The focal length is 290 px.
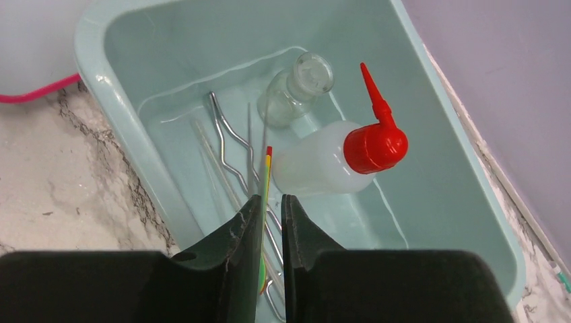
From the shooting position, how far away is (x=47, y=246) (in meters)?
0.225

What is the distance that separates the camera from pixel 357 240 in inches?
13.18

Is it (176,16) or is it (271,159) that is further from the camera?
(271,159)

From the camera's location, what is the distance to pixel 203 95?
273mm

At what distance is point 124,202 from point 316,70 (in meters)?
0.200

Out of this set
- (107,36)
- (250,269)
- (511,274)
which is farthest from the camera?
(511,274)

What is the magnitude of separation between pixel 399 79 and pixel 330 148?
3.14 inches

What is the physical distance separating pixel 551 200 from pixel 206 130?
54.8cm

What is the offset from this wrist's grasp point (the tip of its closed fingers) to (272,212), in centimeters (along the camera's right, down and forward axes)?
(-0.9, 2.9, 14.7)

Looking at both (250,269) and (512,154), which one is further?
(512,154)

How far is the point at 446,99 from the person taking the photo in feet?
0.722

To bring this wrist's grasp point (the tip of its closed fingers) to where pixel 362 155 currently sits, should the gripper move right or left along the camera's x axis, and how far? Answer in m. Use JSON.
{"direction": "right", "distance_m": 0.057}

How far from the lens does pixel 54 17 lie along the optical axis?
20.3cm

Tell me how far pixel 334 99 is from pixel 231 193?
0.137 m

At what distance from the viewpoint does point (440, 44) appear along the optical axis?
0.436 meters

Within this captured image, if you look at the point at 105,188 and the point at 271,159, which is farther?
the point at 271,159

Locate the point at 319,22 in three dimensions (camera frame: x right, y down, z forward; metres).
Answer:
(0.027, -0.122, 0.249)

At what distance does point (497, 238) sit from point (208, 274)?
0.260m

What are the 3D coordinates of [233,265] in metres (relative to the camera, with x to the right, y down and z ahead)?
(-0.012, 0.022, 0.065)

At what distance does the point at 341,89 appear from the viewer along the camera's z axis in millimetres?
279

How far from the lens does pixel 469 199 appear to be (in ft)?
0.763

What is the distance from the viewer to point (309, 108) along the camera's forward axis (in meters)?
0.273

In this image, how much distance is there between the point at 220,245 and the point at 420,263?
0.061 metres

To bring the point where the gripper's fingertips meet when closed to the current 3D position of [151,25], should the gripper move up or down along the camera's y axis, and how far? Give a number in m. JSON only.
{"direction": "up", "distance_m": 0.092}

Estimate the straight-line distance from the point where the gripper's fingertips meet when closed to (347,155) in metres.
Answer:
0.081

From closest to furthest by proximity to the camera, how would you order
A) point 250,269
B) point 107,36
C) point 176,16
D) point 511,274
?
point 250,269
point 107,36
point 176,16
point 511,274

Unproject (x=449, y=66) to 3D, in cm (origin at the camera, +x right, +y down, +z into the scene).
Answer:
(25.0, -15.2, 44.8)
